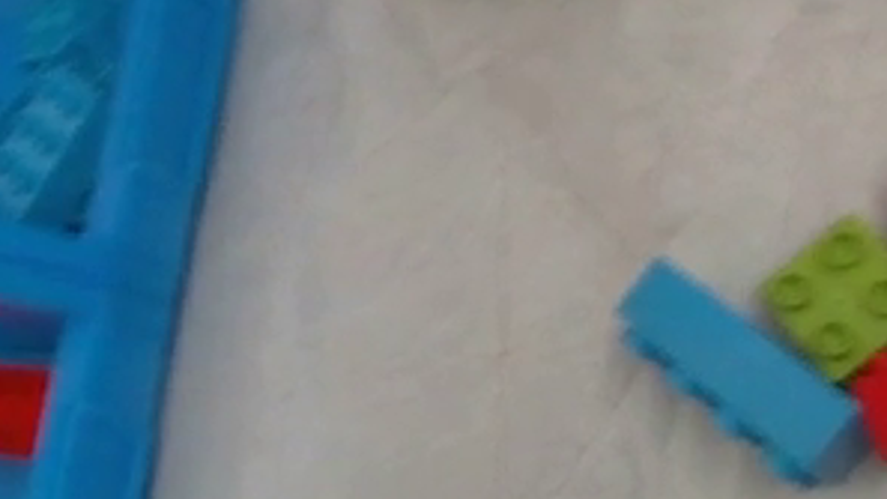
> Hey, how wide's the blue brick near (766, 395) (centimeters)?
It's about 2.1 cm across.
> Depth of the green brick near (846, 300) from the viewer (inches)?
11.2 in.
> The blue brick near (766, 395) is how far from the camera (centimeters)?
It's 27.6 cm away.
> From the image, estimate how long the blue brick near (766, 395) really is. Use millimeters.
67 mm end to end.
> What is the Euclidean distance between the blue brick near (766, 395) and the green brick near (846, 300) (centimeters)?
Around 3.2 cm, point to point.
